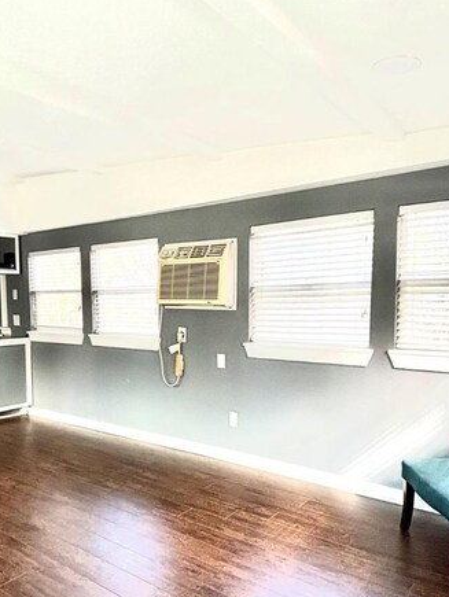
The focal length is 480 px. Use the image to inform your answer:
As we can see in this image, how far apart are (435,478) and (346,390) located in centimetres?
103

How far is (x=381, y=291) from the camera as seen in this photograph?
351 cm

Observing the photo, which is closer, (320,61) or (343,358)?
(320,61)

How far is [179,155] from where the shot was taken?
4221mm

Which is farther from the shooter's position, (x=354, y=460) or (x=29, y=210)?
(x=29, y=210)

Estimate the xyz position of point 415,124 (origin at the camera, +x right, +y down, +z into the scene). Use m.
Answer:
(1.15, -1.05, 3.23)

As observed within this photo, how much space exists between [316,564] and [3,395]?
426cm

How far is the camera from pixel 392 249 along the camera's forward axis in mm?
3481

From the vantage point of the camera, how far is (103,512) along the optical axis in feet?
10.2

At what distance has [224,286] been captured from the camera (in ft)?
13.4

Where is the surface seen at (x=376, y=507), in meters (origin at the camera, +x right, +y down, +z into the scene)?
(1.03, 1.46, 3.37)

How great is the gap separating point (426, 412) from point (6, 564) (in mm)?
2787

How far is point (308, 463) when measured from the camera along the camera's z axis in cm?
379

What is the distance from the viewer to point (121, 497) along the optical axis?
337 centimetres

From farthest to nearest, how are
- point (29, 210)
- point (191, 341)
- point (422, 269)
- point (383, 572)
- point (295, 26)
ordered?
point (29, 210), point (191, 341), point (422, 269), point (383, 572), point (295, 26)

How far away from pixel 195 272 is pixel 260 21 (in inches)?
93.8

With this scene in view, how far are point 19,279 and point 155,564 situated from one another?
4329mm

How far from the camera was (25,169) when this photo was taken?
186 inches

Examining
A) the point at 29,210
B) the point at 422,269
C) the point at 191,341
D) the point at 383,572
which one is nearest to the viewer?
the point at 383,572

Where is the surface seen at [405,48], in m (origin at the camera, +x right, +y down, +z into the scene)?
(0.77, -1.07, 2.32)

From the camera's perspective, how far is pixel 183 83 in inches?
107

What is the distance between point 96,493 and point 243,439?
4.30 feet

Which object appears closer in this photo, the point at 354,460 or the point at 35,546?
the point at 35,546
